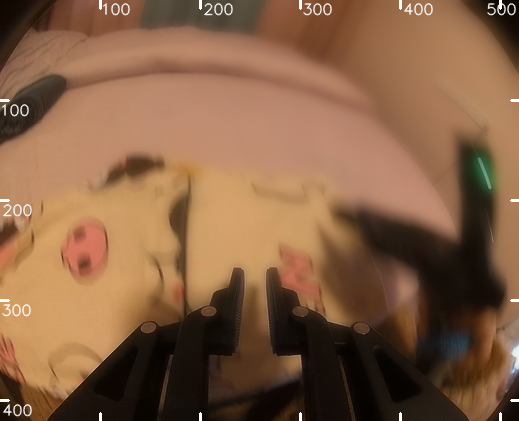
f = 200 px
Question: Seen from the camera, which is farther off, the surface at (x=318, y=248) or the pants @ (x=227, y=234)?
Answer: the surface at (x=318, y=248)

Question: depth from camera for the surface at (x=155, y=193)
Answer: approx. 17.0 centimetres

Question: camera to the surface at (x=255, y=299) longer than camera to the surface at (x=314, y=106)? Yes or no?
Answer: no

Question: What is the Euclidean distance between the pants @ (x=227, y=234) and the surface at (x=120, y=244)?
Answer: approx. 9.1 centimetres

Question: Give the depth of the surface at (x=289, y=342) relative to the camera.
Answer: approx. 6.4 centimetres

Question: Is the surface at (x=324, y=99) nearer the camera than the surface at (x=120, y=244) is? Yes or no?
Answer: no

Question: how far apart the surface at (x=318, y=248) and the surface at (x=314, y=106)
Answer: approx. 46.1 centimetres

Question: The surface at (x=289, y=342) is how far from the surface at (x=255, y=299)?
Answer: approx. 8.4 centimetres

